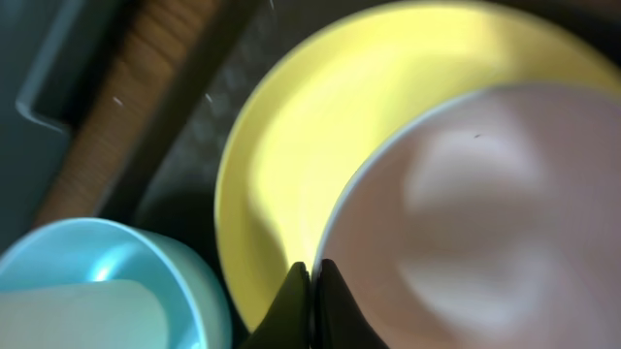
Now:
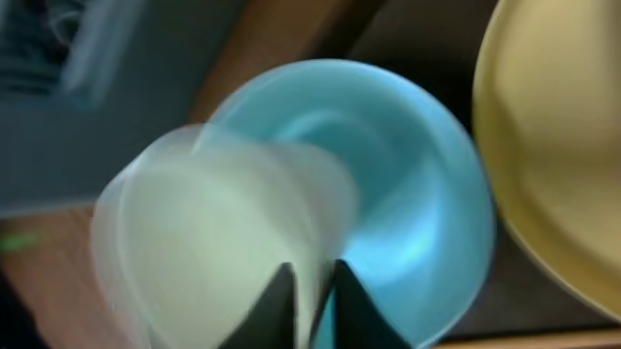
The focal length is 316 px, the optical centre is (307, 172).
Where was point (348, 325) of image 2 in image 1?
on the gripper
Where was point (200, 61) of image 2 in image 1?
[17, 205]
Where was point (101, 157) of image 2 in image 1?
out of view
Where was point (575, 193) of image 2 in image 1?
hidden
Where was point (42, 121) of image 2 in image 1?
out of view
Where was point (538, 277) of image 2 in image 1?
out of view
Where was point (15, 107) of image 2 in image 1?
out of view
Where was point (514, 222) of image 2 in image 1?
hidden
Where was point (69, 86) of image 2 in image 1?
out of view
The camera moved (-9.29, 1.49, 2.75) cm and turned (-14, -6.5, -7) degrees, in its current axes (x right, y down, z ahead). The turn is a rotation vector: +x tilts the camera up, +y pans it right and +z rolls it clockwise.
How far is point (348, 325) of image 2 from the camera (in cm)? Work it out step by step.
Same point in image 1: it moves with the camera, so can't triangulate
Depth ≈ 6.0 cm
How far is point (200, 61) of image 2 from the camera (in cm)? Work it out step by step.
Same point in image 1: (17, 205)
Lens distortion: small
Corrected for the turn = (17, 205) rotated by (14, 6.5, 7) degrees = (76, 97)
Disparity in x = 76 − 200 = -124 px
Pixels from centre = 76 − 307 = -231 px
Depth = (focal length × move right − pixels from centre × move ahead) ÷ disparity = (316 × (-9.29) − (-231) × 2.75) ÷ (-124) = (-2935.64 − (-635.25)) ÷ (-124) = -2300.39 ÷ (-124) = 18.6 cm
